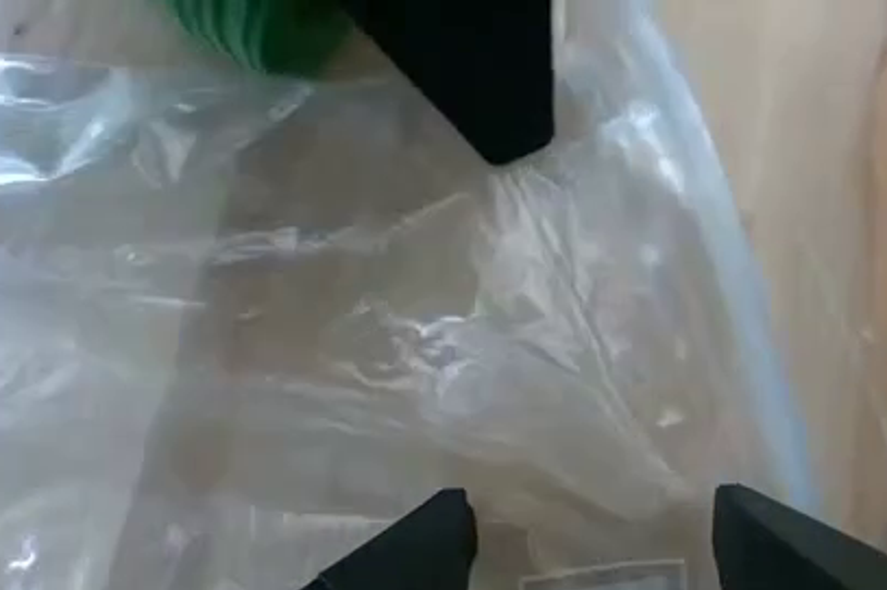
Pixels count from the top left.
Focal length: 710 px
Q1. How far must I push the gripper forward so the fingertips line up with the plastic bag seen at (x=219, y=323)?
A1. 0.014 m

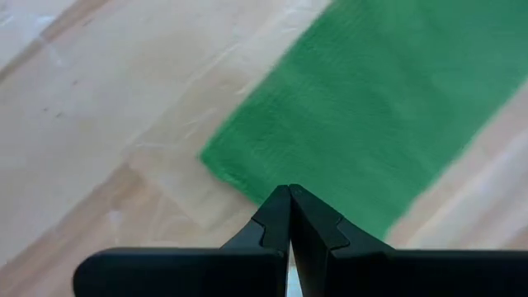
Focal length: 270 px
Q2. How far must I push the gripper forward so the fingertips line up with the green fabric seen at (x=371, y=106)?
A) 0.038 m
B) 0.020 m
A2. B) 0.020 m

